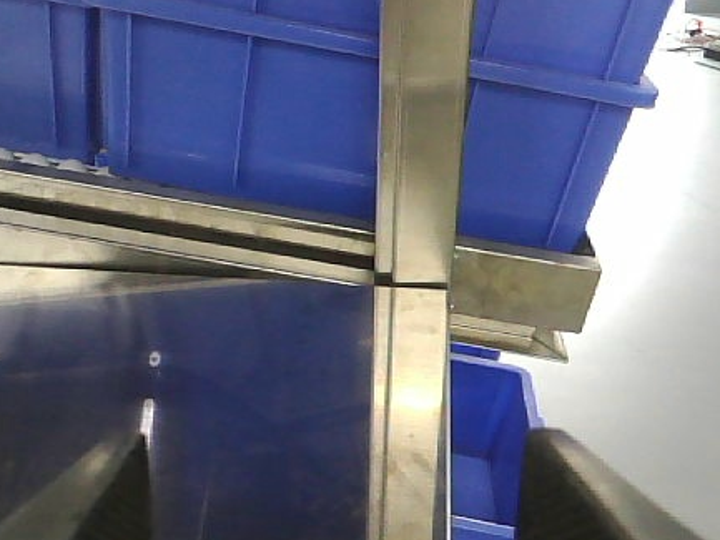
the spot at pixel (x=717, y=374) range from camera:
2.047 m
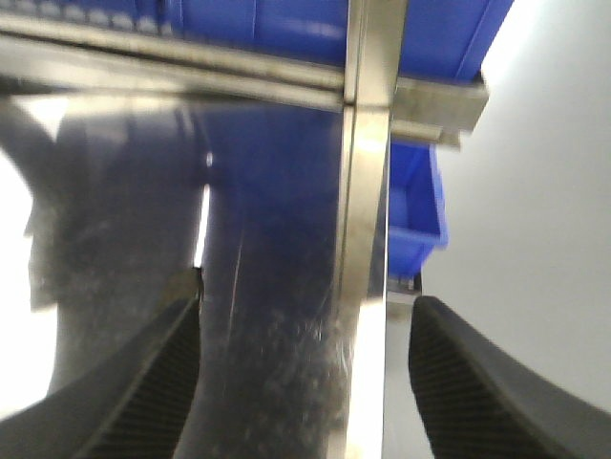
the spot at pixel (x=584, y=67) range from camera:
2.284 m
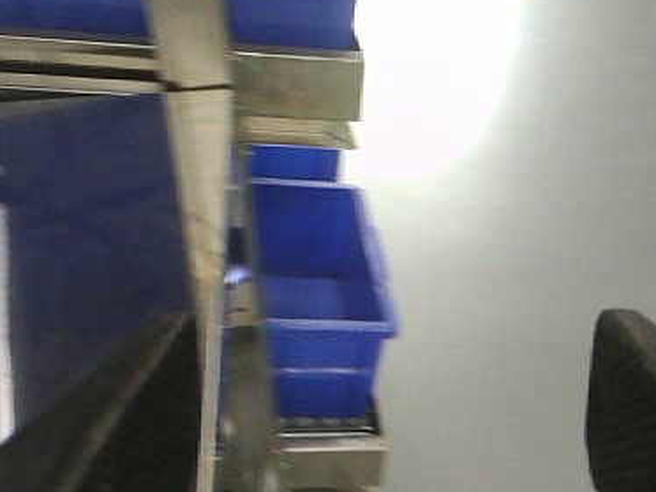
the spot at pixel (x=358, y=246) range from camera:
1.432 m
